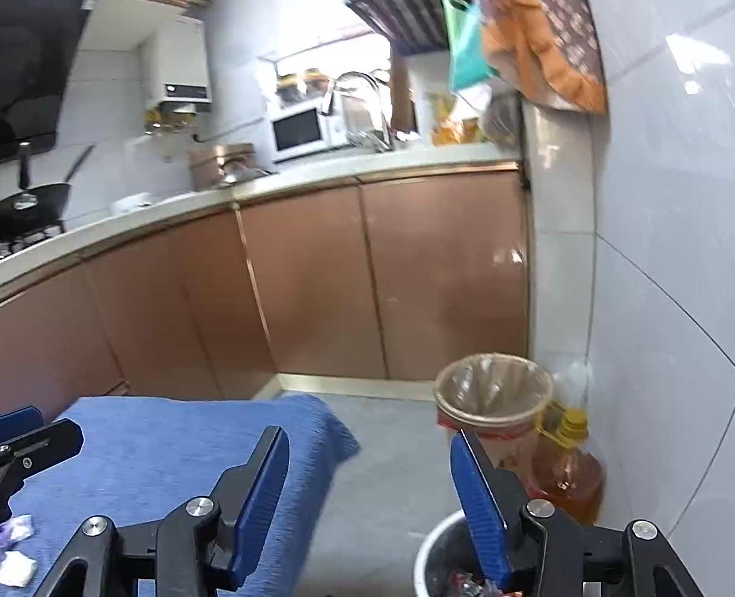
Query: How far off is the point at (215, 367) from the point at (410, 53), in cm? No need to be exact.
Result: 141 cm
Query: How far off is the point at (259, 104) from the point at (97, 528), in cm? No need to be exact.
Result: 190 cm
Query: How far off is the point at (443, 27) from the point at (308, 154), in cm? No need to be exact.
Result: 82 cm
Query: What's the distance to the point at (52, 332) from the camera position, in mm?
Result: 580 mm
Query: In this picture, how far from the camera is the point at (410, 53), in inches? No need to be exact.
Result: 51 in
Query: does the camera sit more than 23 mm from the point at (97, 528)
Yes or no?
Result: yes
